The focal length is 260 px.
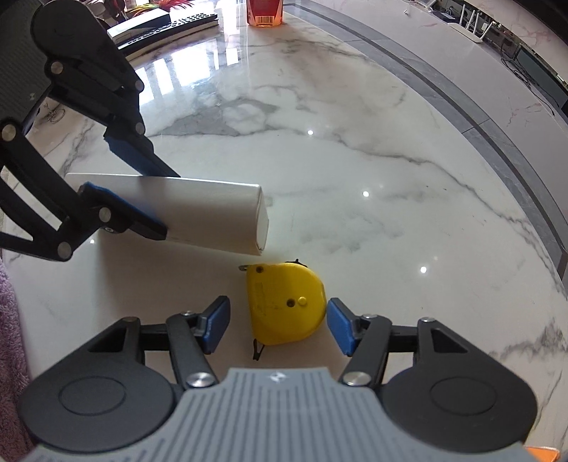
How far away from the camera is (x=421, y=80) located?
104.2cm

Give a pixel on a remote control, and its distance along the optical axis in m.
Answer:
(168, 28), 0.330 m

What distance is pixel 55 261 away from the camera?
0.309 feet

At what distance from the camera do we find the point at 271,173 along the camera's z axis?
0.229 meters

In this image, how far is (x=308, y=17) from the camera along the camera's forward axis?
1.328 meters

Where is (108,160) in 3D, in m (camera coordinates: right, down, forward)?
(-0.185, -0.085, 0.234)

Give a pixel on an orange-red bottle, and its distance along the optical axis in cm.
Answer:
(264, 12), 34.2 cm

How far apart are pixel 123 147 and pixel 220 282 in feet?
0.378

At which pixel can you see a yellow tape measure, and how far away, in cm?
(285, 305), 14.1 cm

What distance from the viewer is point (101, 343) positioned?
0.065 metres

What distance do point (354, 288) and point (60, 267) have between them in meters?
0.261

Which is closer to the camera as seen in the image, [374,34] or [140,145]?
[140,145]

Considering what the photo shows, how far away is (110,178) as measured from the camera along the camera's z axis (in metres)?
0.158

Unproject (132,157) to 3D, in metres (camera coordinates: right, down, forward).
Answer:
(-0.096, -0.053, 0.148)

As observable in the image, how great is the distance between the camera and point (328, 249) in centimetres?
20.2

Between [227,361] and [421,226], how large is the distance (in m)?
0.194

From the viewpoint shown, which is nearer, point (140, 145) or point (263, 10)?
point (140, 145)

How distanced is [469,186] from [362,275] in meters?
0.176

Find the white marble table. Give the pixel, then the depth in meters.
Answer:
(355, 160), 0.240 meters

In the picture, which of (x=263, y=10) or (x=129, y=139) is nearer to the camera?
(x=129, y=139)

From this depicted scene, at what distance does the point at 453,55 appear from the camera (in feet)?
3.119
